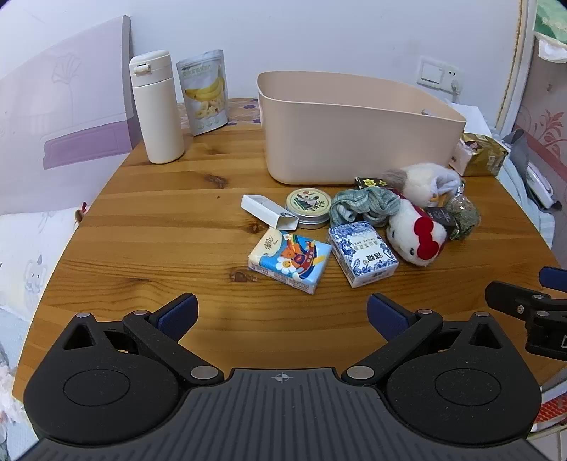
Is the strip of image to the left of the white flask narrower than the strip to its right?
yes
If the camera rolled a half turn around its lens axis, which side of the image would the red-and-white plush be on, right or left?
left
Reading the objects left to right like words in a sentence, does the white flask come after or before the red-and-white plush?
before
